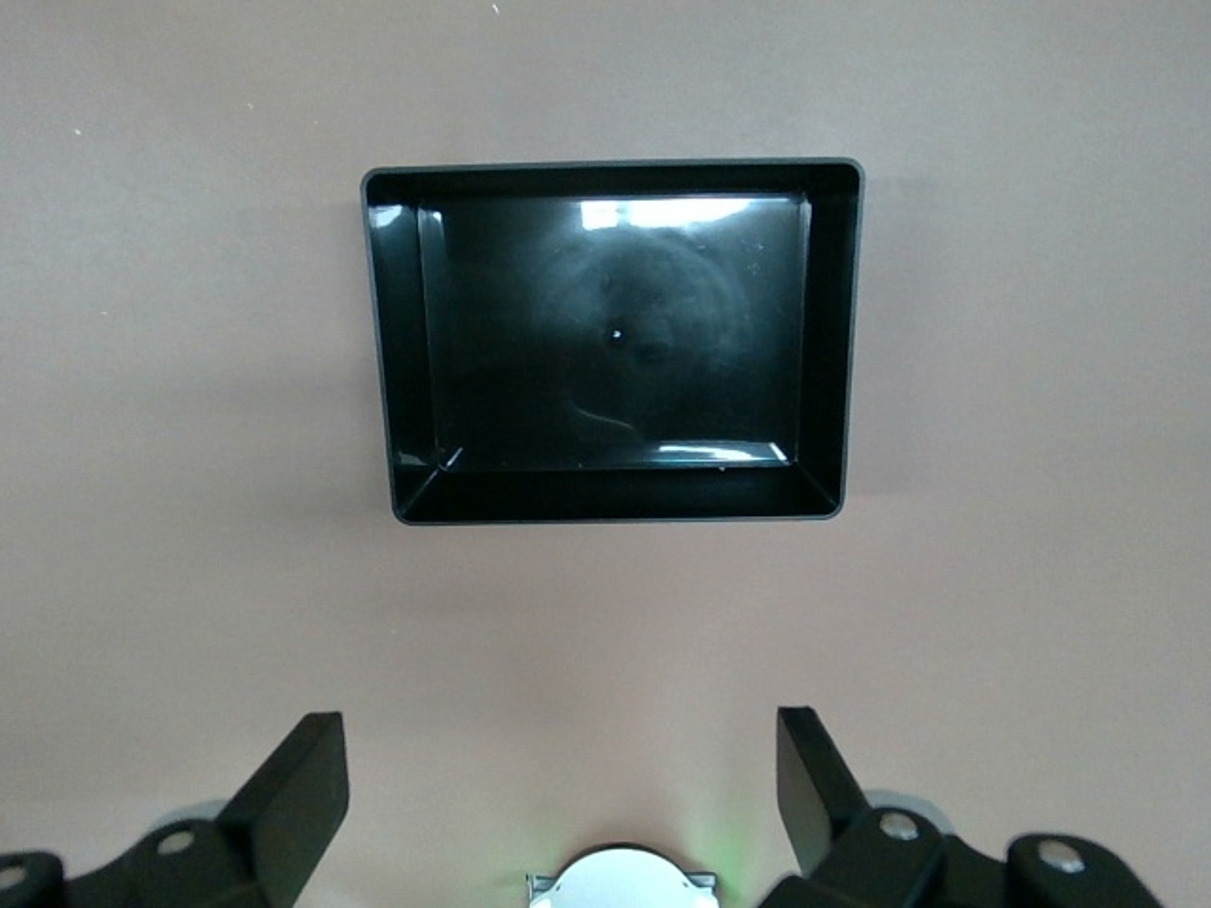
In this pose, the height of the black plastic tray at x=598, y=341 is 0.084 metres.
